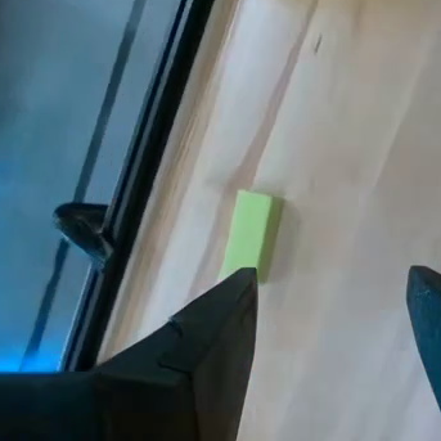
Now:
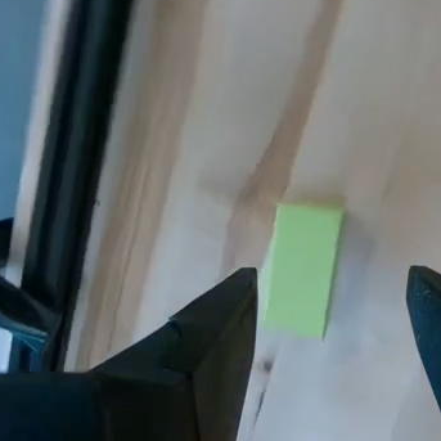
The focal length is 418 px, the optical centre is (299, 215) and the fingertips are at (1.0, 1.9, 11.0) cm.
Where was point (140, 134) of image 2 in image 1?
[179, 152]
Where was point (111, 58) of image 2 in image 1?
[170, 105]
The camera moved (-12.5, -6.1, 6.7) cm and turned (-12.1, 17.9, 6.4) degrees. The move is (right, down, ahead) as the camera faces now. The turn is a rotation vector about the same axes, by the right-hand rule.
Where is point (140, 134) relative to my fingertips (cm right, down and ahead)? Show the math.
Same point in image 1: (179, 152)
Lens distortion: small
Corrected for the turn = (179, 152) rotated by (12.1, -17.9, -6.4) degrees = (-9, 63)
Shift in x = -9 - 140 = -149 px
Pixels from centre = -9 - 299 = -308 px
Depth = (focal length * move right - pixels from centre * move ahead) / shift = (418 * (-12.5) - (-308) * 6.7) / (-149) = (-5225 - (-2063.6)) / (-149) = -3161.4 / (-149) = 21.2 cm
Right of the camera = (x - centre x) * depth / focal length = (140 - 299) * 21.2 / 418 = -8.1 cm
Down from the camera = (y - centre y) * depth / focal length = (134 - 215) * 21.2 / 418 = -4.1 cm
From the fingertips = (right, down, depth) - fingertips = (-8.1, -4.1, 21.2) - (1.0, 1.9, 11.0) = (-9.1, -6.0, 10.2) cm
Between the fingers? no
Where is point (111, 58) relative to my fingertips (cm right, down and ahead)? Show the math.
Same point in image 1: (170, 105)
Lens distortion: small
Corrected for the turn = (170, 105) rotated by (12.1, -17.9, -6.4) degrees = (-37, 0)
Shift in x = -37 - 111 = -148 px
Pixels from centre = -37 - 299 = -336 px
Depth = (focal length * move right - pixels from centre * move ahead) / shift = (418 * (-12.5) - (-336) * 6.7) / (-148) = (-5225 - (-2251.2)) / (-148) = -2973.8 / (-148) = 20.1 cm
Right of the camera: about -9.2 cm
Down from the camera: about -7.7 cm
From the fingertips = (right, down, depth) - fingertips = (-9.2, -7.7, 20.1) - (1.0, 1.9, 11.0) = (-10.2, -9.6, 9.1) cm
Between the fingers? no
